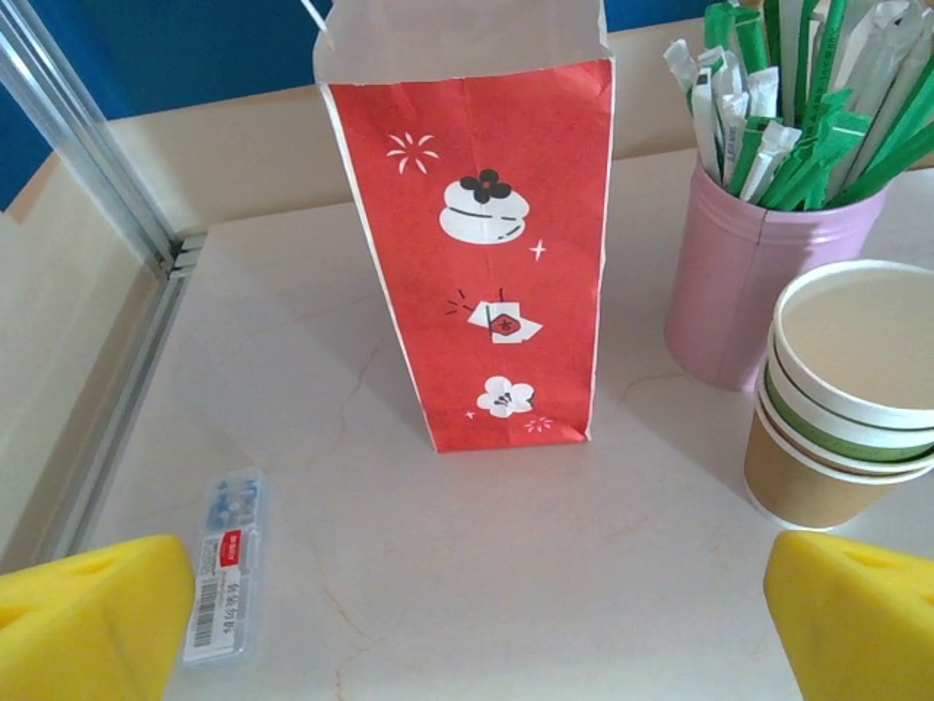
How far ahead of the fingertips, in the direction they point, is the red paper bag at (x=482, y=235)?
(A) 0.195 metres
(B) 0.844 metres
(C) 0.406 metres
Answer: A
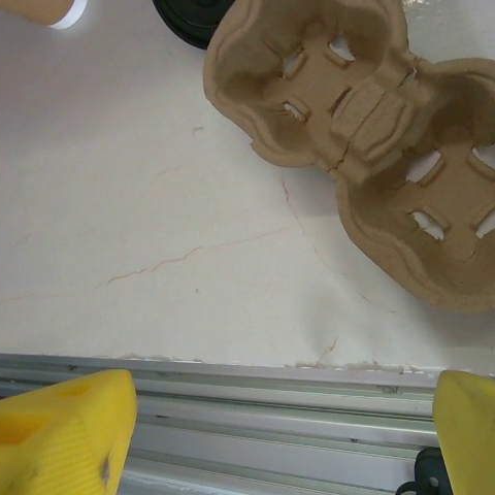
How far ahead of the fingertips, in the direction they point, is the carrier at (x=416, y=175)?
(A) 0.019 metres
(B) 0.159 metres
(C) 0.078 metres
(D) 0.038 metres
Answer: B
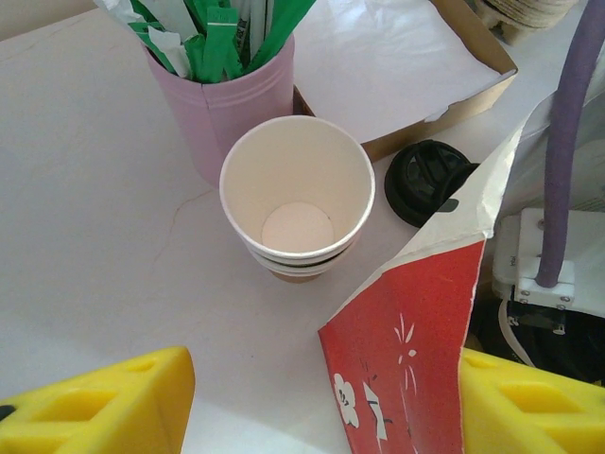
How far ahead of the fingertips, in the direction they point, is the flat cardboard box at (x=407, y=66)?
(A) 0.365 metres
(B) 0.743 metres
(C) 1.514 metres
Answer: A
